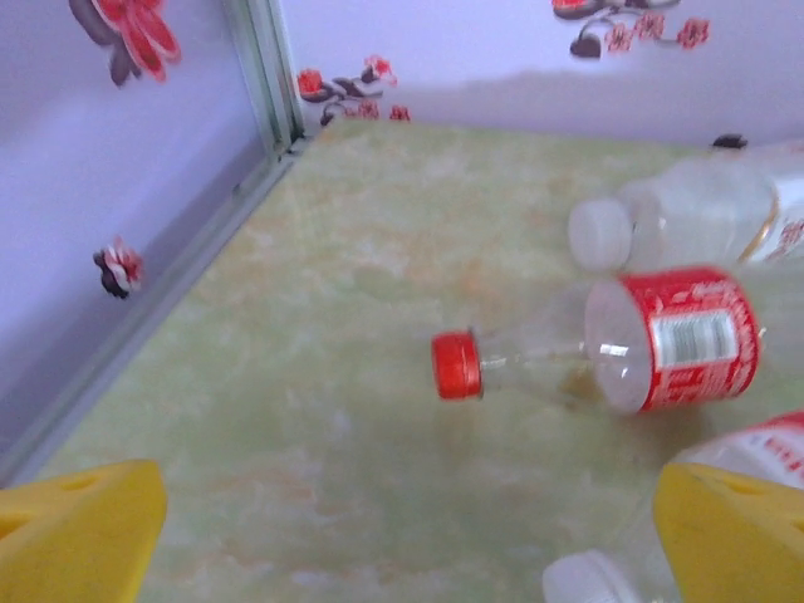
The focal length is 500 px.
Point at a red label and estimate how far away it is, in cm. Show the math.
Position in the image: (696, 310)
Endpoints: (684, 269), (704, 400)
Apparent span = sqrt((704 - 684)^2 + (400 - 269)^2) = 133 px
Actual span ≈ 5.7 cm
Depth = focal length * actual span / apparent span = 500 * 5.7 / 133 = 21.4 cm
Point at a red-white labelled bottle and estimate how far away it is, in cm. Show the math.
Position in the image: (682, 336)
Endpoints: (613, 276), (630, 412)
Apparent span = sqrt((630 - 613)^2 + (412 - 276)^2) = 137 px
Actual span ≈ 5.9 cm
Depth = focal length * actual span / apparent span = 500 * 5.9 / 137 = 21.5 cm
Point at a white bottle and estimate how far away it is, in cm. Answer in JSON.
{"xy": [630, 572], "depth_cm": 15.2}
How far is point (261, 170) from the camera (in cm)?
45.4
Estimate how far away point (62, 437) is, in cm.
25.2
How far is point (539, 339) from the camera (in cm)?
22.0
